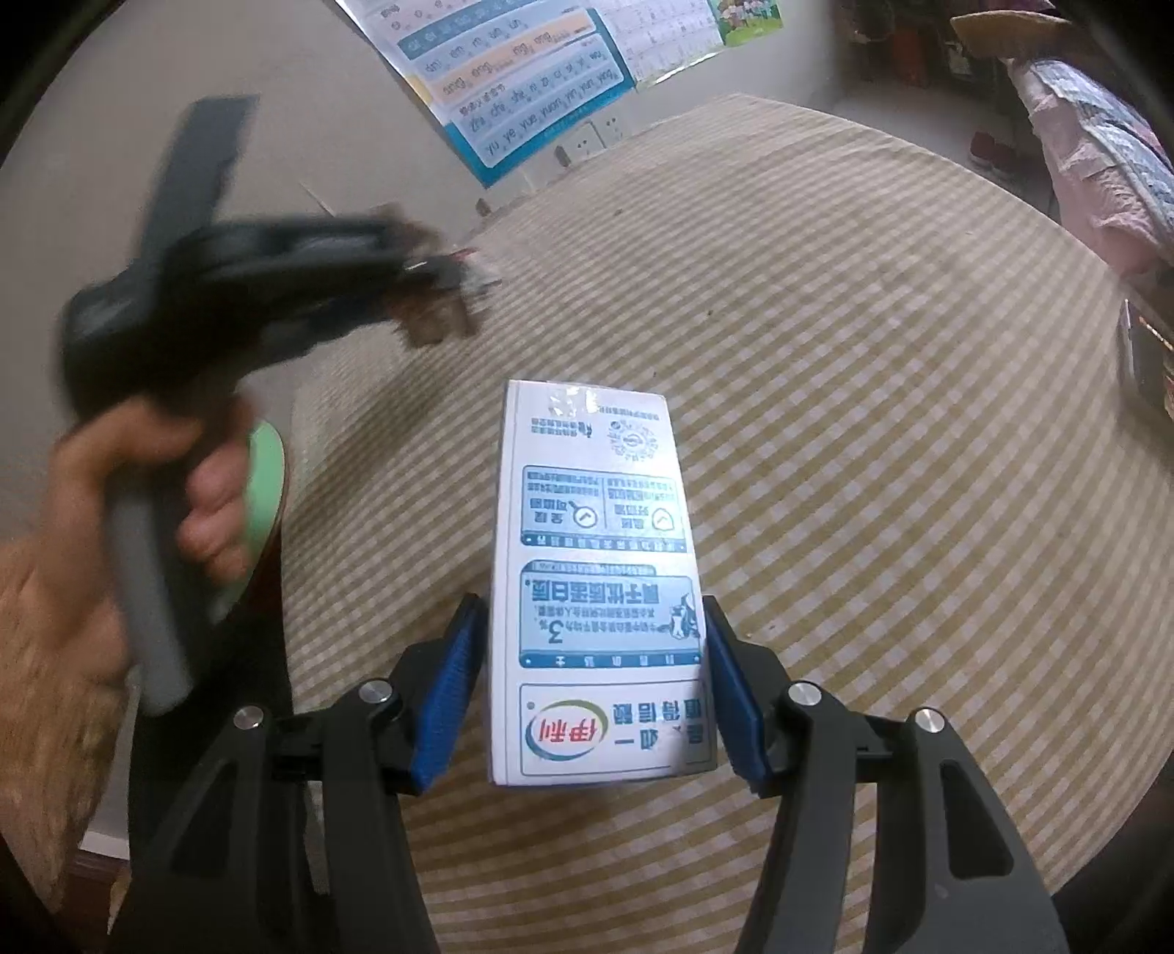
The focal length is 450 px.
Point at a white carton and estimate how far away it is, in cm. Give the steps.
Position in the image: (596, 630)
Edge pixels: (493, 584), (698, 577)
Span in pixels = √((698 − 493)² + (584 − 577)²) = 205 px
True span ≈ 4.9 cm
Distance = focal length × true span ÷ span in pixels = 450 × 4.9 ÷ 205 = 10.8 cm
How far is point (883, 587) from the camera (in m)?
0.115
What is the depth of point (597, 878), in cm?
10.9
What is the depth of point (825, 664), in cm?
11.3
